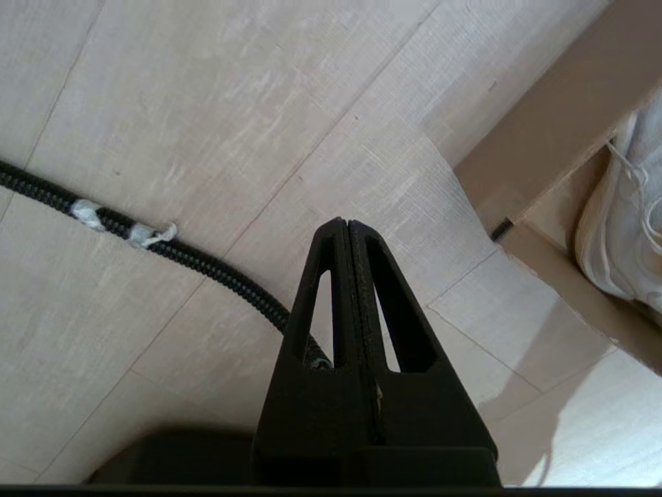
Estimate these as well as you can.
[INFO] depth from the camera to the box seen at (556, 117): 0.32m
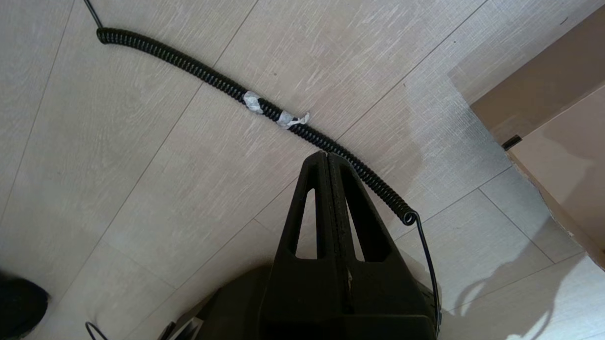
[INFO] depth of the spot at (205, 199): 0.59m
